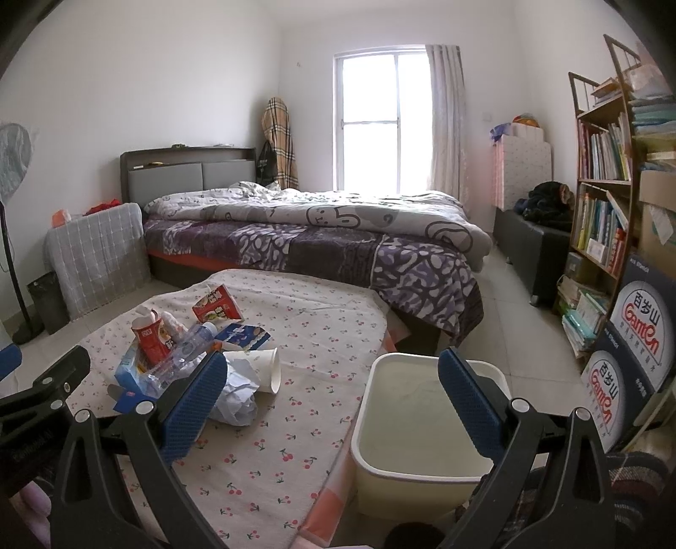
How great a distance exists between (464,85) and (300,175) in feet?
7.12

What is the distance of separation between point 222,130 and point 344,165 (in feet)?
4.62

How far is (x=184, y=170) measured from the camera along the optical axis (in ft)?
5.78

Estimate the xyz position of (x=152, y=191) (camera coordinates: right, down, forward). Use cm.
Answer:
(-134.7, -66.5, 152.6)

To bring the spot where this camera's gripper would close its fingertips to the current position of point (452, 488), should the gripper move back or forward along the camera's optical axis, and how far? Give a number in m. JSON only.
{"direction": "forward", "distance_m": 0.065}

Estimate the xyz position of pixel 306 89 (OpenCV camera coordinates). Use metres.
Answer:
(-0.318, -2.292, 2.519)

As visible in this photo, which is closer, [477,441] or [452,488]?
[477,441]

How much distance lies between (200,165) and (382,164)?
6.091 feet

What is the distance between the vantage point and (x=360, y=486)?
23.3 cm

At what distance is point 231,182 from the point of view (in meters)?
2.25

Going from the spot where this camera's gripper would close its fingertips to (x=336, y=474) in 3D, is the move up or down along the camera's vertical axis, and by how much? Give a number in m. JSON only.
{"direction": "down", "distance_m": 0.172}

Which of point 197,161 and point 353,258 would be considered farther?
point 197,161

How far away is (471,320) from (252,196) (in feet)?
6.44

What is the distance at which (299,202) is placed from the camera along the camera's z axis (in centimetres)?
104.7

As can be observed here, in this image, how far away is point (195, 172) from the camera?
6.108 feet

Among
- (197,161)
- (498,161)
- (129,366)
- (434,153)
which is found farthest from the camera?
(434,153)

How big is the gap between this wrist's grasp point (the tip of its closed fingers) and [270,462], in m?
0.21

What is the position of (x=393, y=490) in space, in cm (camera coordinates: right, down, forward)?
(7.0, 24.0, 21.9)

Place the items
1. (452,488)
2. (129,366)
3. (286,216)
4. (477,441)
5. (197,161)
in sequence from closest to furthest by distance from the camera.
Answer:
(477,441) → (452,488) → (129,366) → (286,216) → (197,161)

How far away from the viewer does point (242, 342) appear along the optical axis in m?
0.40

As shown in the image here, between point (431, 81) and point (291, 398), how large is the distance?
9.445 feet

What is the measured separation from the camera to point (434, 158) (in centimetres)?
220.8

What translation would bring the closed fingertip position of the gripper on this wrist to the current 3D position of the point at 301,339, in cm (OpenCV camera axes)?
(-5.8, 7.0, 33.1)

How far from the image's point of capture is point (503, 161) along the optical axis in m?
1.56

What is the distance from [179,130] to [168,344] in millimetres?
2206

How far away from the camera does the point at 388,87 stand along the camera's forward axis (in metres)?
2.23

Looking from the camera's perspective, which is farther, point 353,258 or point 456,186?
point 456,186
